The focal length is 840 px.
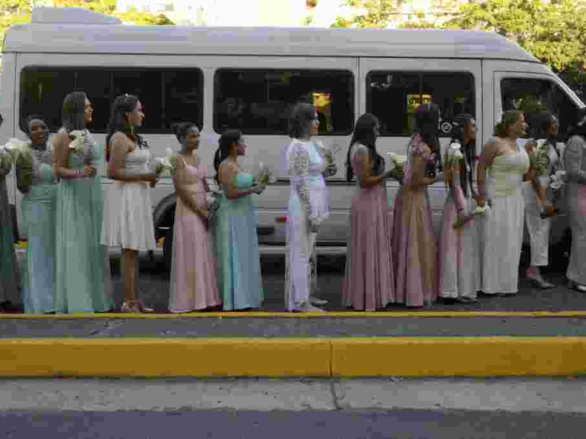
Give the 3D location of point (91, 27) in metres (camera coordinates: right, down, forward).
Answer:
(-2.35, -2.24, 9.72)

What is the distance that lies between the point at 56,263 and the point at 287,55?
149 inches

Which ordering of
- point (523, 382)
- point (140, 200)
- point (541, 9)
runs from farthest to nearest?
point (541, 9) → point (140, 200) → point (523, 382)

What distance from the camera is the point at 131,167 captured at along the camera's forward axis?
7.33 metres

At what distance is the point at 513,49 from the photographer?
386 inches

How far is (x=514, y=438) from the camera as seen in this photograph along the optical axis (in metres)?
4.70

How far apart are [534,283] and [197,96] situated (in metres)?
4.34

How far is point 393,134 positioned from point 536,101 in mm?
1706

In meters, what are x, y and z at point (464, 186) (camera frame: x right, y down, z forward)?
(1.70, -0.33, 8.29)

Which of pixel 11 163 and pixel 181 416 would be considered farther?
pixel 11 163

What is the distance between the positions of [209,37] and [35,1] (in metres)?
33.8

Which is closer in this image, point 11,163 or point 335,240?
point 11,163

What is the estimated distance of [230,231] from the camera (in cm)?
764

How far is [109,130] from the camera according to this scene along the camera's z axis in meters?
7.38

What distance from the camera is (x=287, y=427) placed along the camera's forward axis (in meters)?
4.89

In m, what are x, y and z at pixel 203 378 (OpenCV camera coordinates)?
(-0.64, 1.13, 5.94)

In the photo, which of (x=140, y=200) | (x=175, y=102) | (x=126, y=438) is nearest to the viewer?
(x=126, y=438)

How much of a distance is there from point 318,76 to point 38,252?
3.91 meters

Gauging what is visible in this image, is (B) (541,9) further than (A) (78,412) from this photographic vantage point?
Yes

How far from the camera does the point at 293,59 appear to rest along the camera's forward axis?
31.6 feet

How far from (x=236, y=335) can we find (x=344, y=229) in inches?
156

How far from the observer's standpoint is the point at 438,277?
822 centimetres

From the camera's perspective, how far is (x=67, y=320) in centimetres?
688
